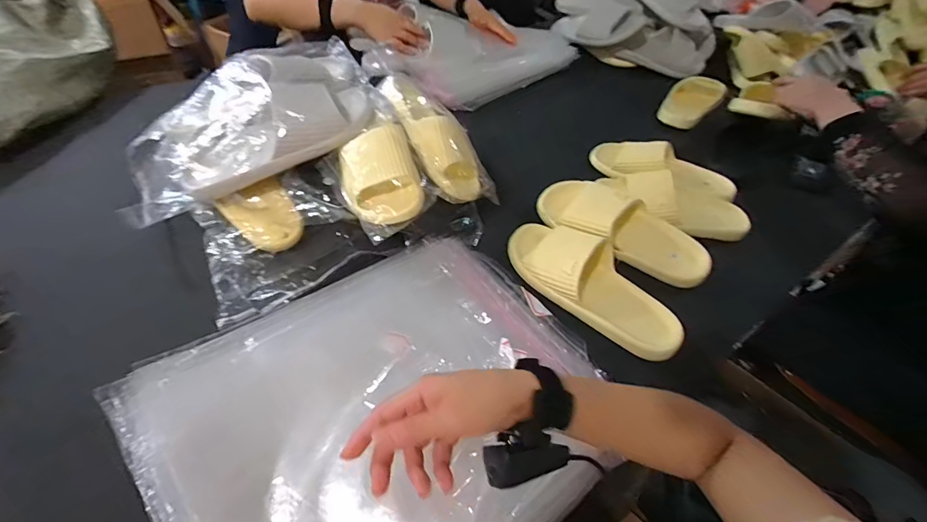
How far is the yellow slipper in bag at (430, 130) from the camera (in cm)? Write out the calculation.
Opposite edges: (401, 74), (473, 201)
Physical span across the line of sight ≈ 21.7 cm
Span in the image = sqrt((473 - 401)^2 + (201 - 74)^2) = 146 px
Focal length ≈ 420 px
Distance from the camera = focal length * physical span / span in the image = 420 * 21.7 / 146 = 62.4 cm
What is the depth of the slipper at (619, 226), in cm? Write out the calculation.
Opposite edges: (545, 189), (711, 270)
Physical span across the line of sight ≈ 28.2 cm
Span in the image = sqrt((711 - 545)^2 + (270 - 189)^2) = 185 px
Distance from the camera = focal length * physical span / span in the image = 420 * 28.2 / 185 = 64.0 cm
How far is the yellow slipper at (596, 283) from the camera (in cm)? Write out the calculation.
Opposite edges: (516, 229), (684, 339)
Physical span across the line of sight ≈ 27.1 cm
Span in the image = sqrt((684 - 516)^2 + (339 - 229)^2) = 201 px
Distance from the camera = focal length * physical span / span in the image = 420 * 27.1 / 201 = 56.6 cm
